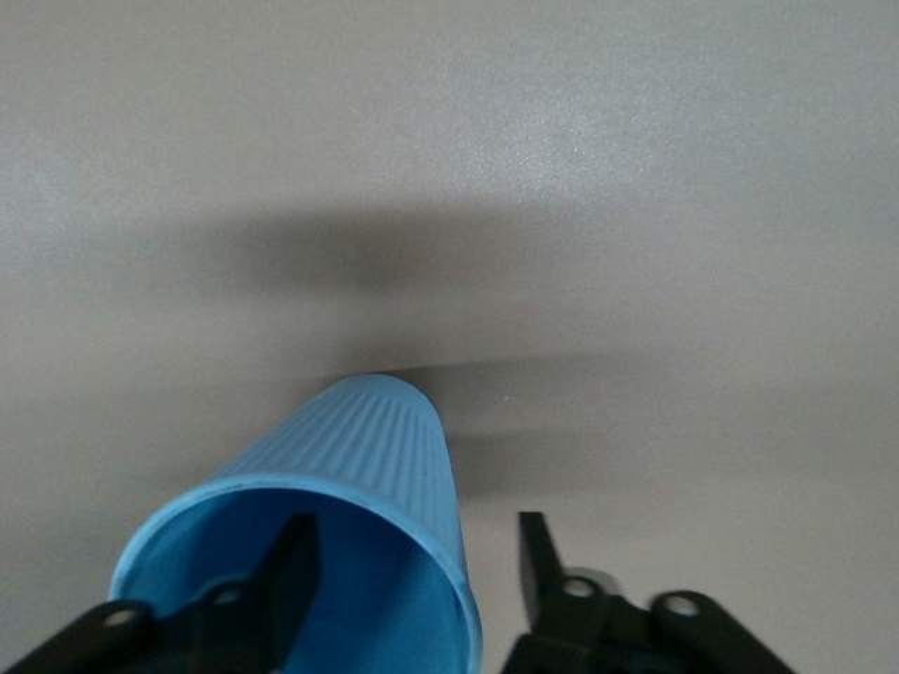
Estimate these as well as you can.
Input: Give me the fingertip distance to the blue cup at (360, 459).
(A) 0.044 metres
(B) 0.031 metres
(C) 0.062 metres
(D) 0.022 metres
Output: A
